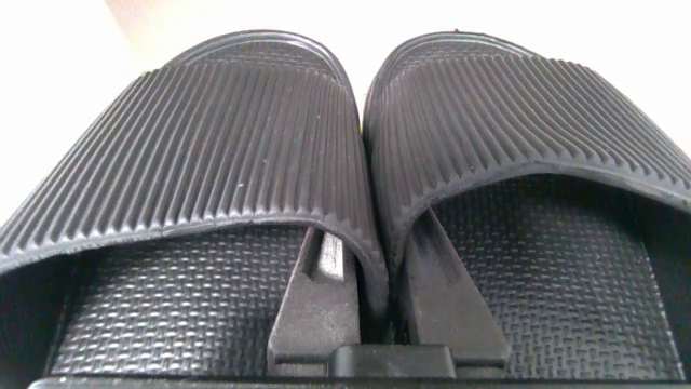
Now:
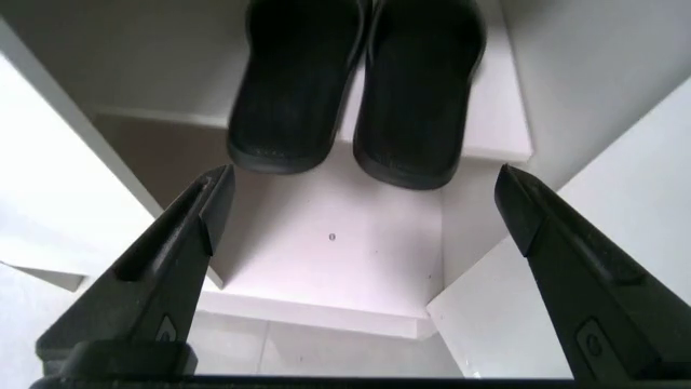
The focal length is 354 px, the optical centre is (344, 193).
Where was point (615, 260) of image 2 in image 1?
on the gripper
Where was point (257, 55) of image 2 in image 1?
moved
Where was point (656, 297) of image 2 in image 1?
on the gripper
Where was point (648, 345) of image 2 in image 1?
on the gripper
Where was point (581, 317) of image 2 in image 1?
on the gripper
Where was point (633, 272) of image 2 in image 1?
on the gripper
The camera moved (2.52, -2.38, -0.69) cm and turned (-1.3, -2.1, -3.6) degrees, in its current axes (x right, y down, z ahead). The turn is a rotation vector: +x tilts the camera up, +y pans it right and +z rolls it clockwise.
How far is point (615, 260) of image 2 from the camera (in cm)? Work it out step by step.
Same point in image 1: it moves with the camera, so can't triangulate
Estimated depth ≈ 7.9 cm
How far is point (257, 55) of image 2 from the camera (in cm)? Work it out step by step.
Same point in image 1: it moved, so can't triangulate
Estimated depth ≈ 22.3 cm
